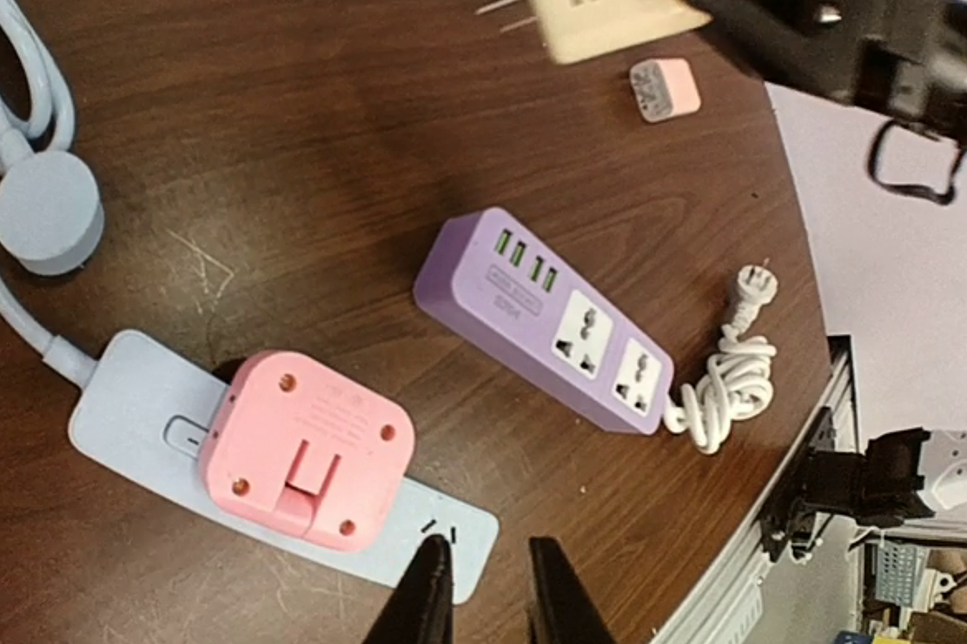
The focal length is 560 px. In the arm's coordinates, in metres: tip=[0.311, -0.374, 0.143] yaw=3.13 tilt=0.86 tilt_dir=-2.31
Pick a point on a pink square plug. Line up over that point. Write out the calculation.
Pink square plug: at (305, 446)
Spot straight below the gripper: (315, 477)
Error right in the picture ≈ -0.003 m
Error up in the picture ≈ 0.011 m
Picture right, in the arm's axes = (cos(yaw), sin(yaw)) = (cos(3.13), sin(3.13)) = (-1.000, 0.012)
Picture up, in the arm's axes = (-sin(yaw), cos(yaw)) = (-0.012, -1.000)
Move = error right · picture right + error up · picture up = -0.003 · (-1.000, 0.012) + 0.011 · (-0.012, -1.000) = (0.003, -0.011) m
New position = tip + move = (0.311, -0.374) + (0.003, -0.011) = (0.314, -0.385) m
Length of the move = √(0.003² + (-0.011)²) = 0.011 m
Already lined up (within 0.02 m)? 0.011 < 0.02, so yes
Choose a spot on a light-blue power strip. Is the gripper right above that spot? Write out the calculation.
Light-blue power strip: at (131, 384)
Spot straight below the gripper: (315, 477)
Error right in the picture ≈ -0.057 m
Error up in the picture ≈ 0.027 m
Picture right, in the arm's axes = (cos(yaw), sin(yaw)) = (cos(3.13), sin(3.13)) = (-1.000, 0.012)
Picture up, in the arm's axes = (-sin(yaw), cos(yaw)) = (-0.012, -1.000)
Move = error right · picture right + error up · picture up = -0.057 · (-1.000, 0.012) + 0.027 · (-0.012, -1.000) = (0.057, -0.028) m
New position = tip + move = (0.311, -0.374) + (0.057, -0.028) = (0.368, -0.402) m
Length of the move = √(0.057² + (-0.028)²) = 0.064 m
Lined up (within 0.02 m)? 0.064 ≥ 0.02, so no
